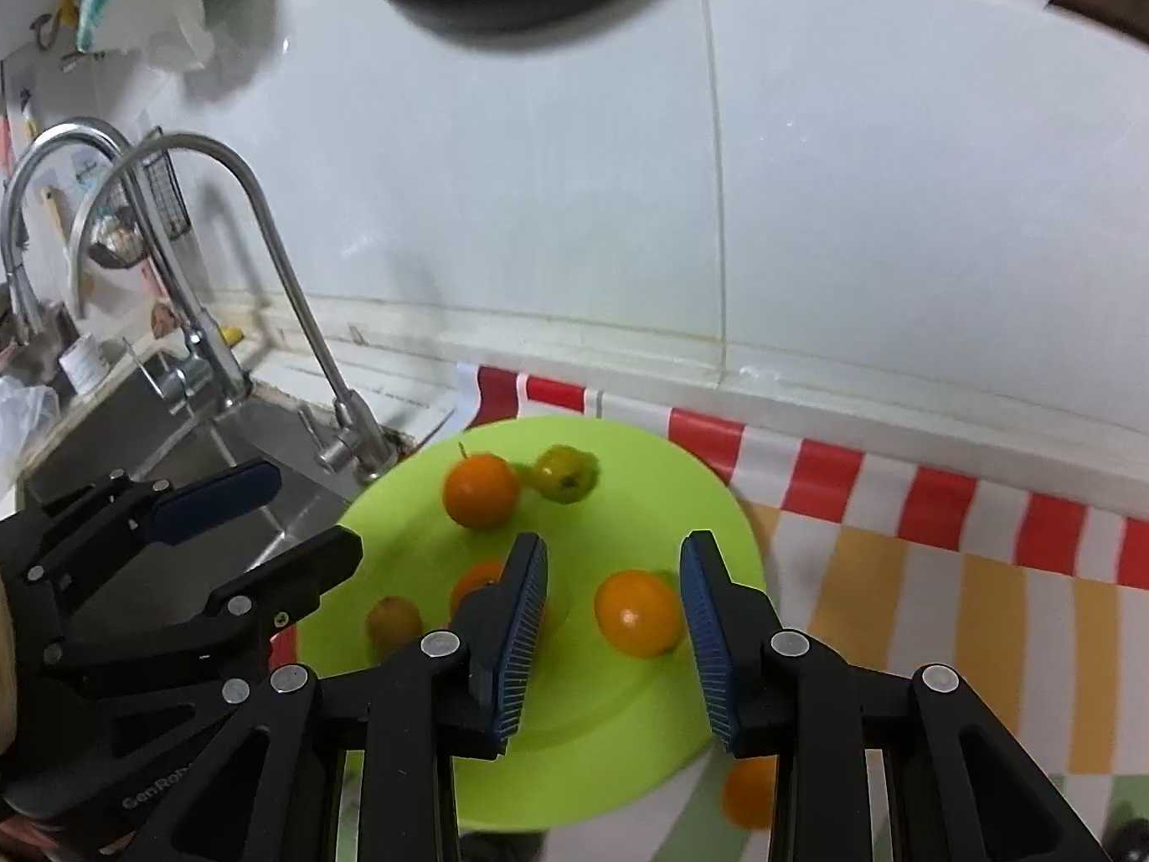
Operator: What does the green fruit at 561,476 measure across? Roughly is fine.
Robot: roughly 3 cm
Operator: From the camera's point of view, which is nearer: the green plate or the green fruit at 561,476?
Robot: the green plate
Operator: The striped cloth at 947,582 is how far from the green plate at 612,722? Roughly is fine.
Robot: roughly 16 cm
